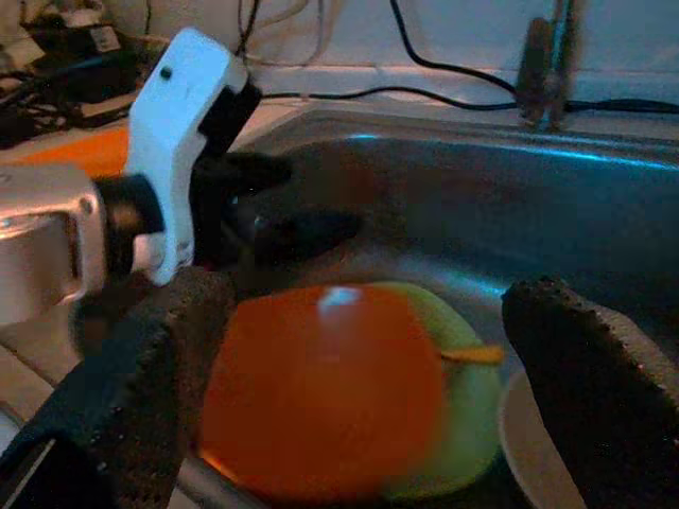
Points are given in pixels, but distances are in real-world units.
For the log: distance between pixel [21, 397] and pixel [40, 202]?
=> Straight line: 10.4cm.
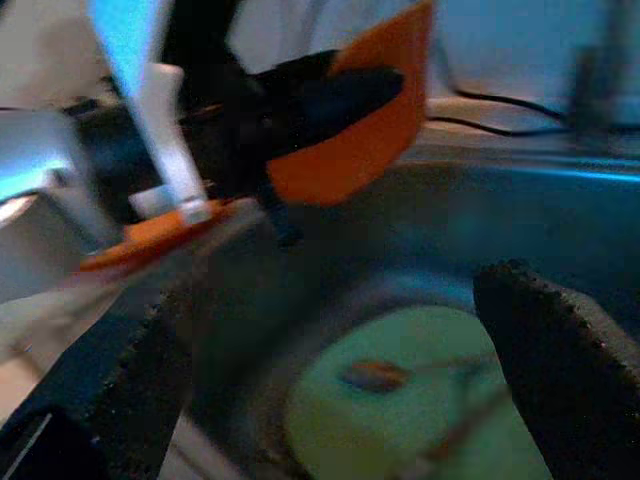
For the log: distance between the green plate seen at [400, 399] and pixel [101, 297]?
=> Straight line: 26.8cm.
